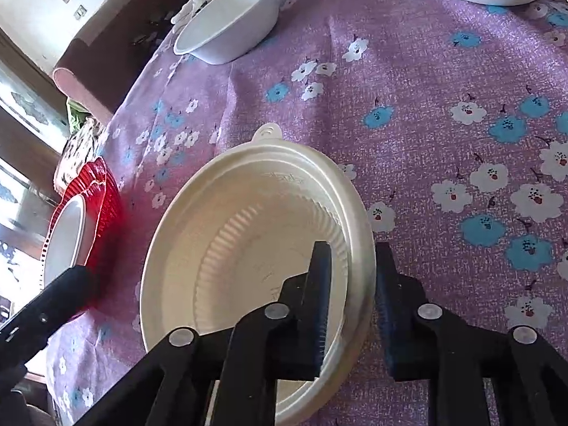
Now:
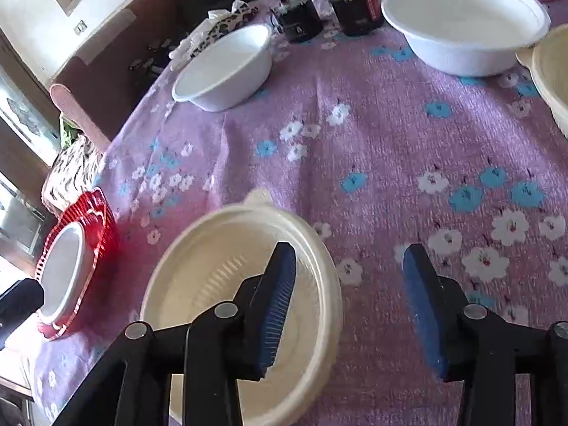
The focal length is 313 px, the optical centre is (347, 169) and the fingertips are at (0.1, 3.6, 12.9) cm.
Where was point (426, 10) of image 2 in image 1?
out of view
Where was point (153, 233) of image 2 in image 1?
[158, 195]
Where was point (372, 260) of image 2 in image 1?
[406, 201]
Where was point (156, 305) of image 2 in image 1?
[156, 273]
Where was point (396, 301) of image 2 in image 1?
[437, 248]
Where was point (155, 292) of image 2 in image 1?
[155, 258]
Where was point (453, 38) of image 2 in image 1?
out of view
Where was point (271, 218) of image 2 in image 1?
[284, 153]
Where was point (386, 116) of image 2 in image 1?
[409, 48]
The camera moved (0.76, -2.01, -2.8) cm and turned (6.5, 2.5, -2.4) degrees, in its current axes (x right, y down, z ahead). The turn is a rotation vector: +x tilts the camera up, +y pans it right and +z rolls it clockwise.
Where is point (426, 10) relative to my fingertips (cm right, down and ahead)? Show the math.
Match in image 1: out of view, so can't triangulate
Depth: about 27.7 cm
Right of the camera: about 8.0 cm
Down from the camera: about -15.9 cm
From the fingertips = (right, down, depth) - fingertips = (8.0, -15.9, 27.7) - (0.1, 3.6, 12.9) = (7.9, -19.5, 14.8) cm
Between the fingers? no
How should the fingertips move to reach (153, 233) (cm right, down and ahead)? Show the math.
Match in image 1: (158, 195)
Lens distortion: too large to triangulate
Depth: about 27.9 cm
Right of the camera: about -20.4 cm
Down from the camera: about 6.7 cm
From the fingertips = (right, down, depth) - fingertips = (-20.4, 6.7, 27.9) - (0.1, 3.6, 12.9) = (-20.5, 3.1, 15.0) cm
Between the fingers? no
